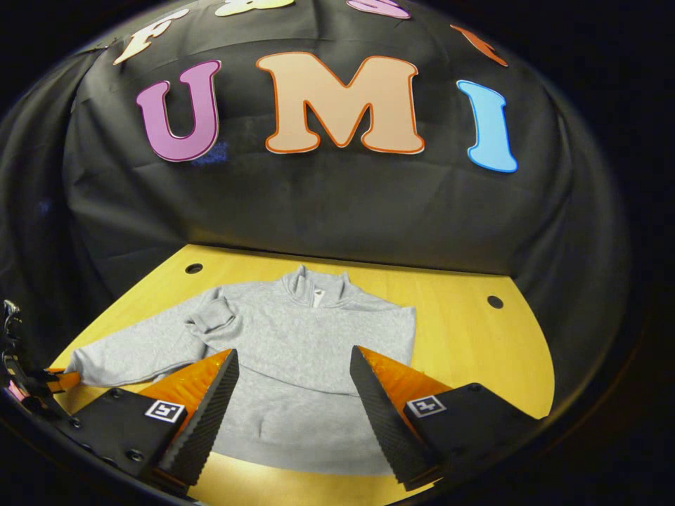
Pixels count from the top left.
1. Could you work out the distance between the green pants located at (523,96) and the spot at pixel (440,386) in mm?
No green pants in this image
